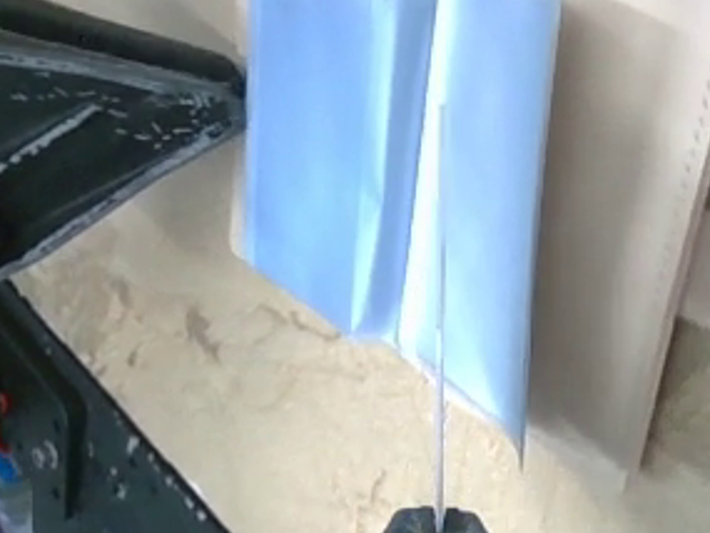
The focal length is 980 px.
how far away is the surface at (8, 217) from the camera in this shot
Use millimeters. Leave out the unit.
274
how far away is the surface at (252, 150) from the camera in this shot
Use millimeters. Leave out the unit.
275
how far away is the surface at (13, 377) from the camera in this shot
Use millimeters. Leave out the unit.
470
how far away is the surface at (357, 160) from the camera in this shot
Use millimeters. Leave out the unit.
240
how far away is the surface at (379, 41) from the camera in this shot
Use millimeters. Leave out the unit.
226
